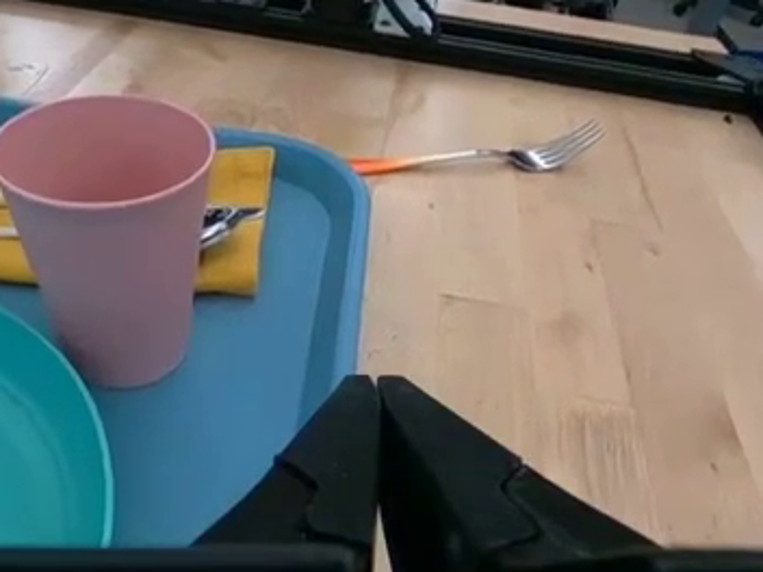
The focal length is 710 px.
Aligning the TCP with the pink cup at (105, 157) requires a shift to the left.
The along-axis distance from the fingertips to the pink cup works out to 20 cm.
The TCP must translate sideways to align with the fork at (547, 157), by 16 cm right.
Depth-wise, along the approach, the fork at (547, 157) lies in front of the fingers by 41 cm.
